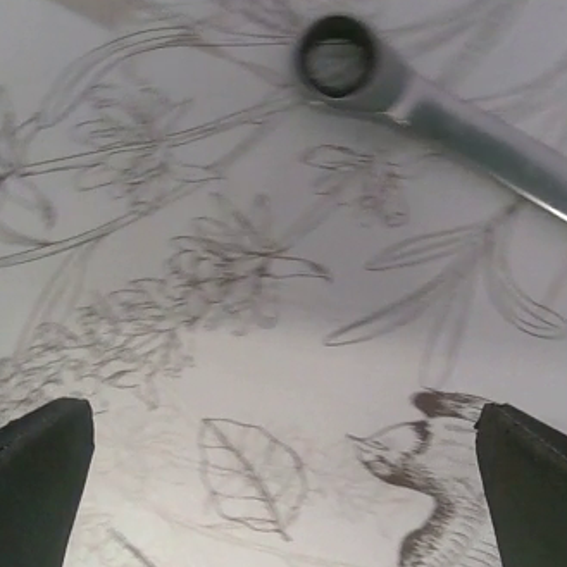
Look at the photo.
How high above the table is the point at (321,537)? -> Approximately 0 mm.
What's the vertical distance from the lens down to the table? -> Approximately 232 mm.
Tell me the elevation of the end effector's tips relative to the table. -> Approximately 84 mm.
